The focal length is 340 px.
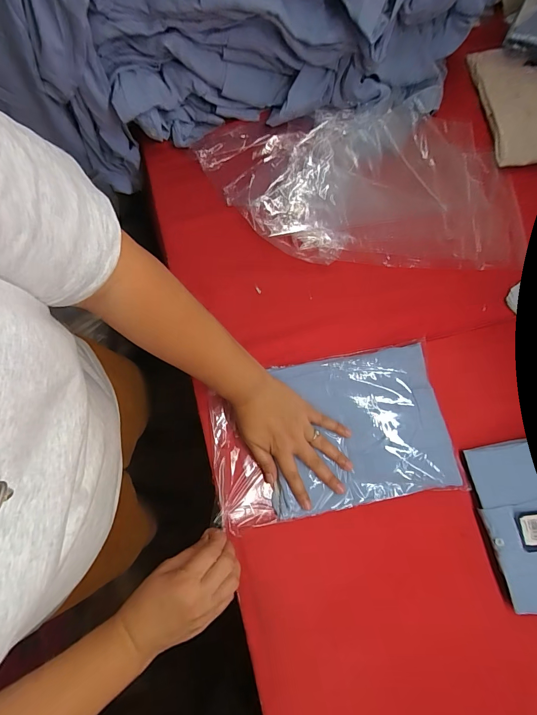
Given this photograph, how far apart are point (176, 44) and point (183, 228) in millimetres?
245

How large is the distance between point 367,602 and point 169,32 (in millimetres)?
876

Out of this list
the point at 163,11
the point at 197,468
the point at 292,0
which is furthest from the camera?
the point at 197,468

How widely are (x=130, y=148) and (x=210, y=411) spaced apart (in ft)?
1.59

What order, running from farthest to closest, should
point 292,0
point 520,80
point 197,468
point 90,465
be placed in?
point 197,468
point 520,80
point 292,0
point 90,465

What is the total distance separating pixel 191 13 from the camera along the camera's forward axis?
44.3 centimetres

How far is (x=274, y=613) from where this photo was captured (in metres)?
0.48

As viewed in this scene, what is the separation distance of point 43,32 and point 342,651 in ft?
3.02

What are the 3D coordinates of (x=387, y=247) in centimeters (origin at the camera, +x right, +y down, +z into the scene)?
(20.2, -18.7, 57.6)

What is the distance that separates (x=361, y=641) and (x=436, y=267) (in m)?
0.59

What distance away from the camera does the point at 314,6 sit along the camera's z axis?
0.49m

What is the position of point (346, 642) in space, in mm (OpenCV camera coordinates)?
(114, 419, 496)

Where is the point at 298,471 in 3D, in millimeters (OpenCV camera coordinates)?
(42, 157, 467)

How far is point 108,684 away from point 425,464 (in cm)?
43.1

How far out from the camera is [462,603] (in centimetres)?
48.4

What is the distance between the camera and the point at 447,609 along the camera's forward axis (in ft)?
1.62

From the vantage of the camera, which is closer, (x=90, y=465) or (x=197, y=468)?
(x=90, y=465)

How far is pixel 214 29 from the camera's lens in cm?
47.4

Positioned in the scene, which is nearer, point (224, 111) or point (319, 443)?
point (319, 443)

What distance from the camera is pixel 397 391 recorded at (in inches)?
18.88

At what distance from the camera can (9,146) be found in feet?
0.63

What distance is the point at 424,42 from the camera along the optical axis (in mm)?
550

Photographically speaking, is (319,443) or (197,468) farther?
(197,468)
